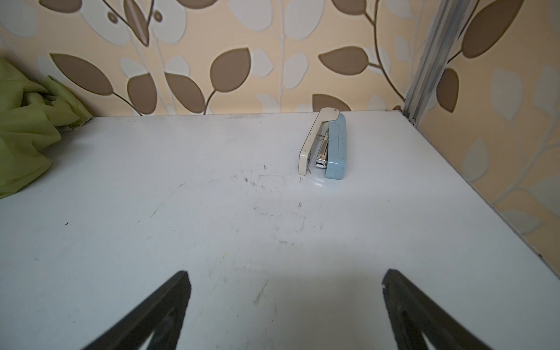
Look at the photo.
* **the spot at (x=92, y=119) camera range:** 45 centimetres.
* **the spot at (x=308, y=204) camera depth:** 26 centimetres.
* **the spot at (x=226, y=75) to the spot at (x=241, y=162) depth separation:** 12 centimetres.
